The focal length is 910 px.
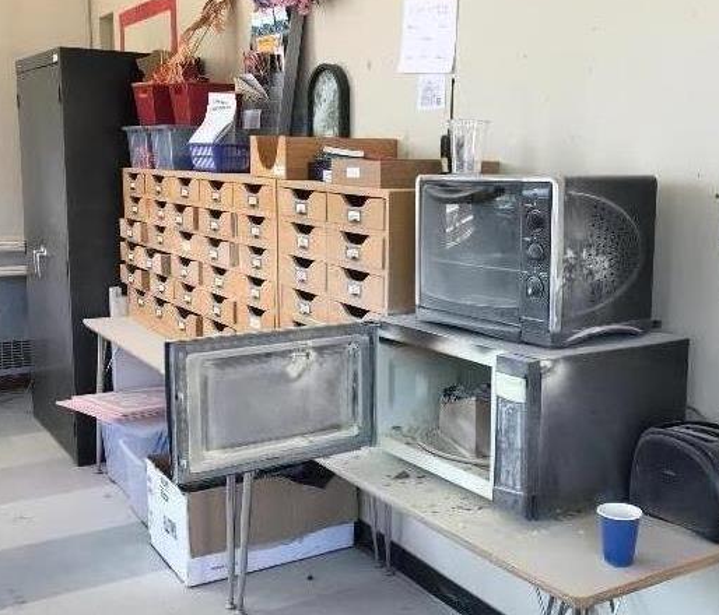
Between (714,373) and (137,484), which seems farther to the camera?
(137,484)

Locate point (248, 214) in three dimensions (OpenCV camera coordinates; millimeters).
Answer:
(-349, -292, 2861)

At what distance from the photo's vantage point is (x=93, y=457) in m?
3.99

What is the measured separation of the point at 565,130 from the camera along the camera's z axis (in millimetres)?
2201

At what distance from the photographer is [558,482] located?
5.73 ft

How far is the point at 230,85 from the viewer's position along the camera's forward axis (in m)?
3.51

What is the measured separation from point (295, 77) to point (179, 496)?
1.49m

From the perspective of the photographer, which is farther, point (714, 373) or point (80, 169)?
point (80, 169)

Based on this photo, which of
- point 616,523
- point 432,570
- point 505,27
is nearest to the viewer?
point 616,523

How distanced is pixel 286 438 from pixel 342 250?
611 mm

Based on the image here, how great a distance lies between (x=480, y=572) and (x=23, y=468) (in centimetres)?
222

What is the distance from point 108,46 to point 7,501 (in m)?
2.76

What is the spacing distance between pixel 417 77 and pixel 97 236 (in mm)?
1876

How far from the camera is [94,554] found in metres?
3.09

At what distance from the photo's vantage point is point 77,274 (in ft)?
12.9

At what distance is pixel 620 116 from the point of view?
2058 mm

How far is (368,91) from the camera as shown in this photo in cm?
291

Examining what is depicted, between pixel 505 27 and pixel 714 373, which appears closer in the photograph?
pixel 714 373

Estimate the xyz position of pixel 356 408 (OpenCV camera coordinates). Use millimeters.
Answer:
(-8, 236, 2118)

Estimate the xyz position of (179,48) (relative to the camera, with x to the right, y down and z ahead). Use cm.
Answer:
(-72, -103, 363)

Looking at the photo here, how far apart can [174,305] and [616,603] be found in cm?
202

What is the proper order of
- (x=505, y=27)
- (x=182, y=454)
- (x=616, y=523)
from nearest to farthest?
(x=616, y=523)
(x=182, y=454)
(x=505, y=27)

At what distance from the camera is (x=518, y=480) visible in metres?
1.73
